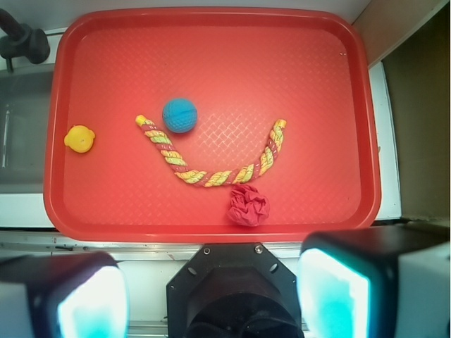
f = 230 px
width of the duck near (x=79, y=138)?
3.1 centimetres
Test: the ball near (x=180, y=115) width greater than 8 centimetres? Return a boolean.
false
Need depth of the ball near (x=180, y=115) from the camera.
25.0 centimetres
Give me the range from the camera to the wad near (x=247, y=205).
24.3 centimetres
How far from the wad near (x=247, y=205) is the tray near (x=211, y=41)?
21.9 centimetres
